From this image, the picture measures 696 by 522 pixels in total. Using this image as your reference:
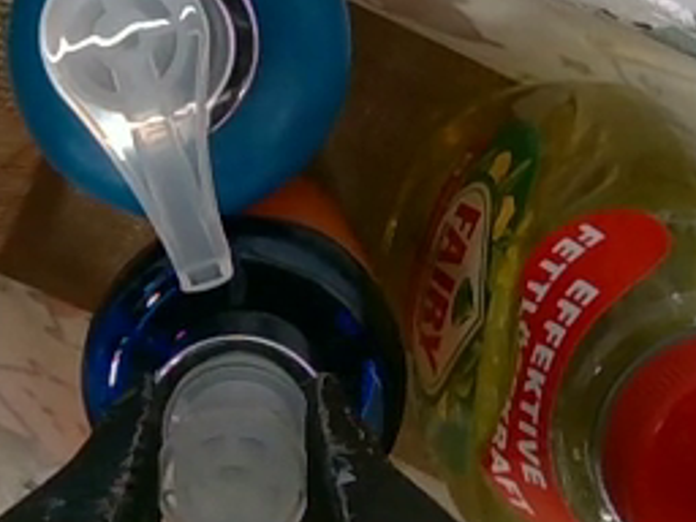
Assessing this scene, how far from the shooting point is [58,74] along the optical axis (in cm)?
13.0

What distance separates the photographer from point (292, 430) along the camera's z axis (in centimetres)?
14.0

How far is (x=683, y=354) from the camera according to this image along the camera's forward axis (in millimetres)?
128

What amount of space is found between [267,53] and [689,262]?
0.067 m

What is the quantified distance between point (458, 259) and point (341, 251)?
0.037 metres

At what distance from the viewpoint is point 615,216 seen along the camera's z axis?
6.19 inches

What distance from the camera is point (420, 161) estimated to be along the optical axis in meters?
0.289

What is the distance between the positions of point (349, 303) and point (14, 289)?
128 millimetres

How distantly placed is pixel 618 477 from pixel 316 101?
0.072m

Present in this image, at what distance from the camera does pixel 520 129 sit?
0.713 ft

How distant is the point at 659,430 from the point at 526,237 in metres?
0.050

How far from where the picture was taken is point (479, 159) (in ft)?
0.756

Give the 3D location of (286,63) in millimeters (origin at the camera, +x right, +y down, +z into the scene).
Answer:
(-9, -30, 161)

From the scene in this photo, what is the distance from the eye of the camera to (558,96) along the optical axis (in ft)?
0.699

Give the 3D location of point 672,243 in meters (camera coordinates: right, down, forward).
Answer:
(0.044, -0.002, 0.149)

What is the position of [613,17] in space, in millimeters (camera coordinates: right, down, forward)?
(41, -38, 168)

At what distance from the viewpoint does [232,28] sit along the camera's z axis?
0.142 m
